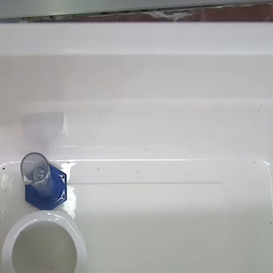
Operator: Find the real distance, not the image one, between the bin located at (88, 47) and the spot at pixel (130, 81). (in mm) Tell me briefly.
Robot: 34 mm
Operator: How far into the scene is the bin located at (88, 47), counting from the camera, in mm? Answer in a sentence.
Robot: The bin located at (88, 47) sits about 124 mm away.
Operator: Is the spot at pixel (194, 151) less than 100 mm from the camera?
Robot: No
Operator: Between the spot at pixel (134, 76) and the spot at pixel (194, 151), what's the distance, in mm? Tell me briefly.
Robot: Straight line: 155 mm.
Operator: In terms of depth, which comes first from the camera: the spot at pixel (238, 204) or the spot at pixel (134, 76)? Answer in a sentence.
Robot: The spot at pixel (134, 76) sits closer.
